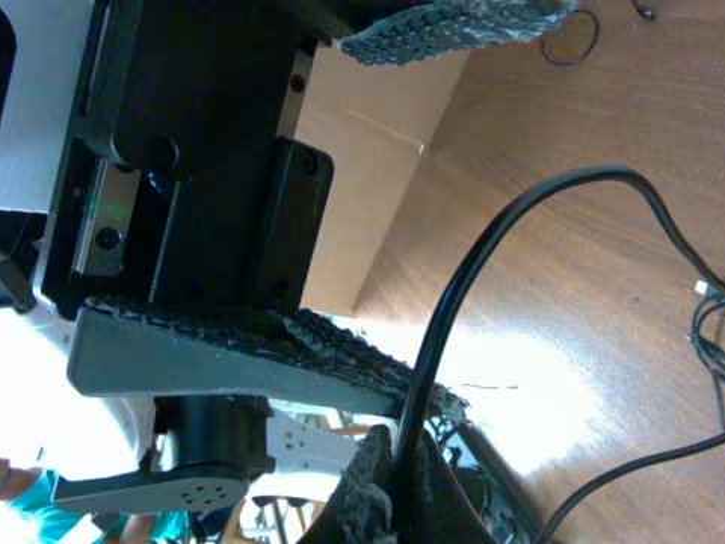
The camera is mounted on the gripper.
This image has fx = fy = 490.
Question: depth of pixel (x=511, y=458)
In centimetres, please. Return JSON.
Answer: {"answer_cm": 60.8}

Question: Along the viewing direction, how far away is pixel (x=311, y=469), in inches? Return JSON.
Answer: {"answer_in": 16.6}

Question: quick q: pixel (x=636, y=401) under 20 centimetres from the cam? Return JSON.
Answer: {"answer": false}

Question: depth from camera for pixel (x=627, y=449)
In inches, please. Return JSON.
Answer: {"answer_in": 18.8}

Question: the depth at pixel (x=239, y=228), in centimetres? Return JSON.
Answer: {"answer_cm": 14.3}

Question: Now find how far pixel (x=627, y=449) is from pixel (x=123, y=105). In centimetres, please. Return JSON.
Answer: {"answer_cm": 53.7}

